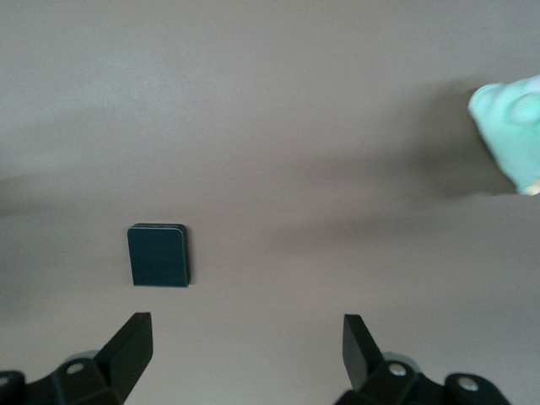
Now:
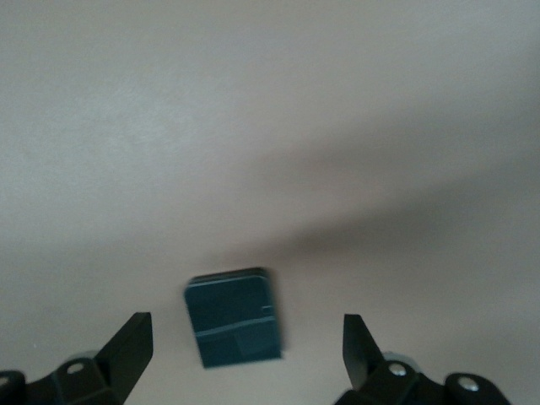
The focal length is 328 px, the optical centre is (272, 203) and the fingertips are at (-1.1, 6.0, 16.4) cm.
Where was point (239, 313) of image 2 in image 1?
[163, 253]
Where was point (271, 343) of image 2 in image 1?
[181, 276]
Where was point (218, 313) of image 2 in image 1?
[149, 250]
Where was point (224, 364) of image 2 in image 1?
[147, 285]
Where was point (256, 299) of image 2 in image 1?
[176, 245]
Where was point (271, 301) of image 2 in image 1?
[184, 249]
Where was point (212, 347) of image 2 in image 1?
[141, 272]
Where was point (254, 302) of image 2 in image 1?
[174, 247]
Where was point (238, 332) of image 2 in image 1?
[160, 266]
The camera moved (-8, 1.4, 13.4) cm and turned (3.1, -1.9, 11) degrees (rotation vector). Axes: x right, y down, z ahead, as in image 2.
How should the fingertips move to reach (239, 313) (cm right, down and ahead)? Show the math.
Same point in image 1: (163, 253)
Lens distortion: small
Without the rotation = (163, 253) rotated by (-3.1, 1.9, -11) degrees = (187, 290)
Shift in x = 187 - 239 = -52 px
Pixels from centre = 187 - 272 = -85 px
Depth = (focal length * move right - pixels from centre * move ahead) / shift = (328 * (-8) - (-85) * 13.4) / (-52) = (-2624 - (-1139)) / (-52) = -1485 / (-52) = 28.6 cm
Right of the camera = (x - centre x) * depth / focal length = (239 - 272) * 28.6 / 328 = -2.9 cm
Down from the camera = (y - centre y) * depth / focal length = (313 - 203) * 28.6 / 328 = 9.6 cm
From the fingertips = (right, down, depth) - fingertips = (-2.9, 9.6, 28.6) - (-1.1, 6.0, 16.4) = (-1.8, 3.6, 12.2) cm
Between the fingers? no
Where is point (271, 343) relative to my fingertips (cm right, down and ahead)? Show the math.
Same point in image 1: (181, 276)
Lens distortion: small
Without the rotation = (181, 276) rotated by (-3.1, 1.9, -11) degrees = (209, 309)
Shift in x = 209 - 271 = -62 px
Pixels from centre = 209 - 272 = -63 px
Depth = (focal length * move right - pixels from centre * move ahead) / shift = (328 * (-8) - (-63) * 13.4) / (-62) = (-2624 - (-844.2)) / (-62) = -1779.8 / (-62) = 28.7 cm
Right of the camera: about -0.1 cm
Down from the camera: about 12.4 cm
From the fingertips = (right, down, depth) - fingertips = (-0.1, 12.4, 28.7) - (-1.1, 6.0, 16.4) = (1.0, 6.4, 12.3) cm
Between the fingers? no
